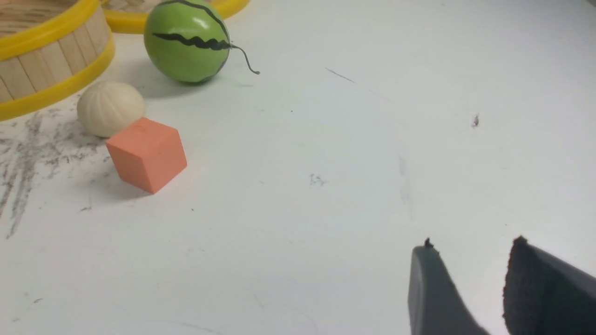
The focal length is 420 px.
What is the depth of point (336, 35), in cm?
47.5
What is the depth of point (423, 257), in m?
0.102
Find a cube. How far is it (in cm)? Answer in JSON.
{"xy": [145, 150], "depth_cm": 28.2}
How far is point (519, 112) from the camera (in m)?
0.353
